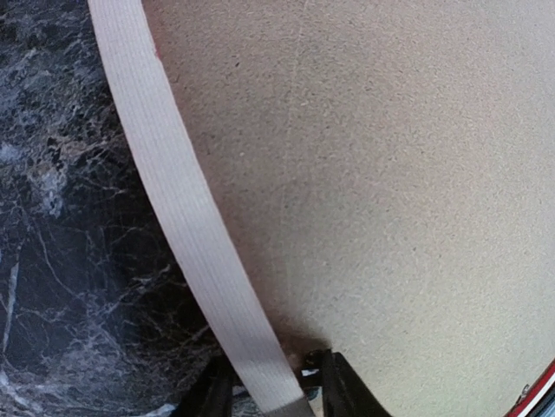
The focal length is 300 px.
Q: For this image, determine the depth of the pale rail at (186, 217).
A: 7.2 cm.
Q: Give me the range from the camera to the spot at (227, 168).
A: 9.1 cm.
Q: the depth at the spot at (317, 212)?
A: 9.7 cm.
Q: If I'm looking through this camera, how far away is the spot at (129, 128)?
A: 7.0 cm.
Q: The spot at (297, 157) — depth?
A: 9.4 cm.
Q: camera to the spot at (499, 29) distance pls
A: 10.9 cm.
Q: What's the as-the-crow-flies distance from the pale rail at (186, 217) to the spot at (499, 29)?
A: 18.3 cm.
